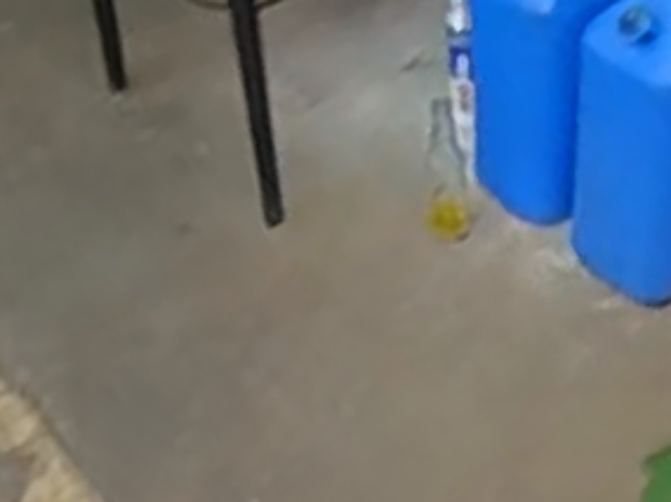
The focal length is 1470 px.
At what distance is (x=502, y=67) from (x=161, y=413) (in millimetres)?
604

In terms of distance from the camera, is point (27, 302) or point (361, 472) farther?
point (27, 302)

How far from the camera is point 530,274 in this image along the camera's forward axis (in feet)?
6.193

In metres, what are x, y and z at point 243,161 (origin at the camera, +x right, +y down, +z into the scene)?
(-0.122, -0.119, 1.998)

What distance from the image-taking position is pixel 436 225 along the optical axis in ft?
6.335

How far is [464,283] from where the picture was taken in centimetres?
189.0

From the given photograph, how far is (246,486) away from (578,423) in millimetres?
396

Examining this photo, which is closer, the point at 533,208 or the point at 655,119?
the point at 655,119

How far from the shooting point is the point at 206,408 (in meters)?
1.798

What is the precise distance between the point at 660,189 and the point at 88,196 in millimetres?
824

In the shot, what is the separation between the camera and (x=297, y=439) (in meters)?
1.739

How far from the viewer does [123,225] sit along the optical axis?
6.750 feet

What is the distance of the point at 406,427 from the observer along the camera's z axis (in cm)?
173.1

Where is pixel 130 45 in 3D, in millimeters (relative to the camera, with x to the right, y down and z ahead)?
(-293, -294, 2171)

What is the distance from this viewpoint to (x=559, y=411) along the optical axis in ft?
5.686

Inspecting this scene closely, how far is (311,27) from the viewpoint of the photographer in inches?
92.18

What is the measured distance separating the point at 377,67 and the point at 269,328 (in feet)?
1.871

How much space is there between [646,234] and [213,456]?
0.590 meters

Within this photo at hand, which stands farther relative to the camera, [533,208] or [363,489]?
[533,208]

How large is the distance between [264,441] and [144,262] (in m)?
0.335

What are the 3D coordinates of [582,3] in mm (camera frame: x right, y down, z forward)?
(298, -299, 1768)
